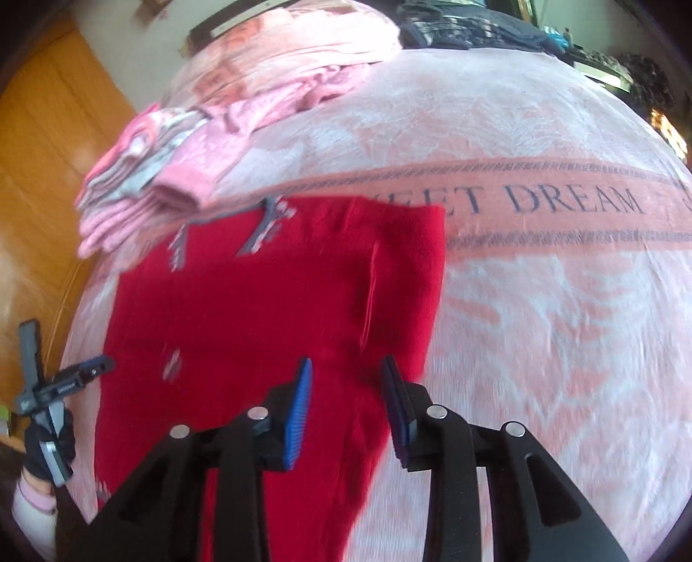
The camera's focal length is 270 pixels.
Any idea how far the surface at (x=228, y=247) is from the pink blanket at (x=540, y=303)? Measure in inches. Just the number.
12.6

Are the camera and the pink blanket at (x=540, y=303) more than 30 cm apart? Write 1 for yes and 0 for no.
0

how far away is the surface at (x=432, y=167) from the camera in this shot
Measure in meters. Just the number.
0.263

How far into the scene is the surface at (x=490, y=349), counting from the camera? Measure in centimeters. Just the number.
15.9

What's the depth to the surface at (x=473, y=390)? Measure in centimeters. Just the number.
15.1

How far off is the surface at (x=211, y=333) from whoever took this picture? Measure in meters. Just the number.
0.227

